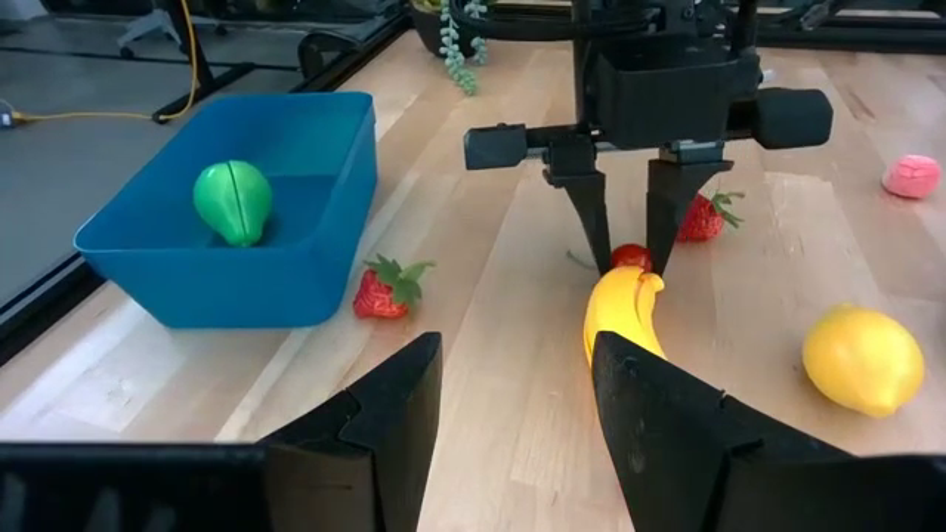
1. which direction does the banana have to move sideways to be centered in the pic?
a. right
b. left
b
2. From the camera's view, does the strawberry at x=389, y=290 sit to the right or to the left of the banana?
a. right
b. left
b
